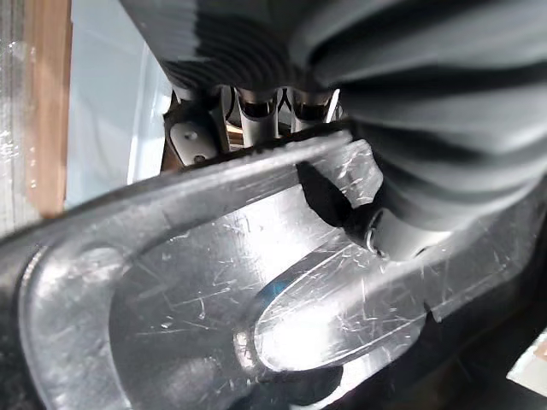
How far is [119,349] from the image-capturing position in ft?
0.266

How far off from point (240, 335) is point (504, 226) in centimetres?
18.6

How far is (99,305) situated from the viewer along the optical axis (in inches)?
2.92

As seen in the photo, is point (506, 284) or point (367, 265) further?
point (506, 284)

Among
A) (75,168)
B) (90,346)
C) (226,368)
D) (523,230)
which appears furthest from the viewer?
(75,168)

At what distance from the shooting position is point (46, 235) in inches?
2.43

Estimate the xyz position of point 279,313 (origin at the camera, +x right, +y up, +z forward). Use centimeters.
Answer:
(-0.1, -4.3, 10.9)

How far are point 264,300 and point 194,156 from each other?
0.063 meters

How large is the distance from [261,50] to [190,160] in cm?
5.4

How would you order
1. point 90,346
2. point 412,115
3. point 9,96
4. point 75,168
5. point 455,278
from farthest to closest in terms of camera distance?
point 9,96 > point 75,168 > point 455,278 > point 90,346 > point 412,115

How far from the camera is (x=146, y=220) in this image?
7.1 centimetres

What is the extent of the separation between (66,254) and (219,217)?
40mm

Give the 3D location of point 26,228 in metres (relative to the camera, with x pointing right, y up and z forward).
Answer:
(-0.061, -0.004, 0.061)

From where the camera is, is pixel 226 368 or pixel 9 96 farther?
pixel 9 96

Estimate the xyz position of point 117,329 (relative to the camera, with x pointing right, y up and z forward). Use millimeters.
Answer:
(-50, -36, 79)

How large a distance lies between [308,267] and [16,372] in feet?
0.299

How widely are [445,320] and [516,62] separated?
0.167m

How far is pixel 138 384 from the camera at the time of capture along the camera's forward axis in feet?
0.286

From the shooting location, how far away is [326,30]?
4.9 cm

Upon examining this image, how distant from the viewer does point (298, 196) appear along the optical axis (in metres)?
0.091

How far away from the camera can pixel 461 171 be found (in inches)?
2.04

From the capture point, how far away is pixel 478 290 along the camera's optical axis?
170 millimetres
